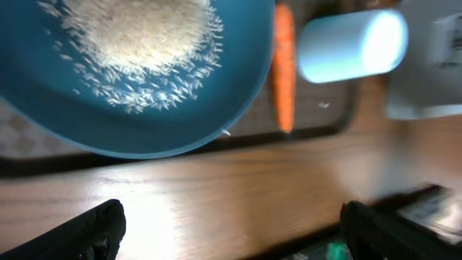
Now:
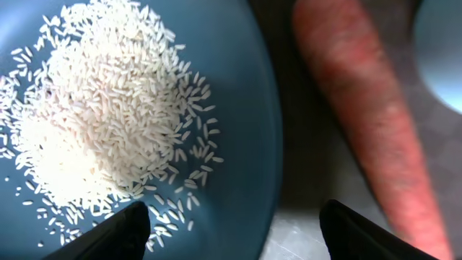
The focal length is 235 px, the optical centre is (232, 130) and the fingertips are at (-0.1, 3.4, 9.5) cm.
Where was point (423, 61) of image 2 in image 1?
[302, 50]
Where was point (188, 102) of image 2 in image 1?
[209, 29]
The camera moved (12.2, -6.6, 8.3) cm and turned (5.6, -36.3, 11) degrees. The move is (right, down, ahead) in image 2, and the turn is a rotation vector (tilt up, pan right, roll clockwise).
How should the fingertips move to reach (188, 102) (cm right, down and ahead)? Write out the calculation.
In image 1: (209, 29)
Lens distortion: small
With the camera's turn undone = (209, 29) rotated by (-5.6, 36.3, -11) degrees = (348, 36)
Shift in x = 348 − 188 = 160 px
Pixels from centre = 348 − 232 = 116 px
Depth = (focal length × move right − pixels from centre × move ahead) / shift = (235 × 12.2 − 116 × 8.3) / 160 = (2867 − 962.8) / 160 = 1904.2 / 160 = 11.9 cm
Right of the camera = (x − centre x) × depth / focal length = (188 − 232) × 11.9 / 235 = -2.2 cm
Down from the camera = (y − centre y) × depth / focal length = (102 − 130) × 11.9 / 235 = -1.4 cm
Offset = (right, down, depth) − fingertips = (-2.2, -1.4, 11.9) − (-0.1, 3.4, 9.5) = (-2.1, -4.8, 2.4) cm
Between the fingers? no
